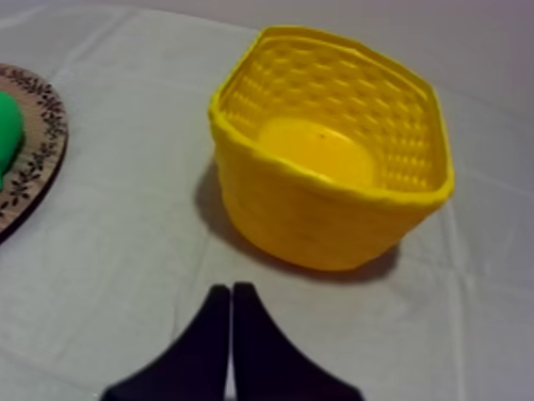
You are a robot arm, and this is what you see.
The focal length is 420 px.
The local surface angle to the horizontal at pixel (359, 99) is 83°.
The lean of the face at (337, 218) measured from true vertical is 8°.
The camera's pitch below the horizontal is 46°.
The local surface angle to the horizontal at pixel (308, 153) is 1°.
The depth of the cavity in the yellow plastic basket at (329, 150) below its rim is 10.7 centimetres.
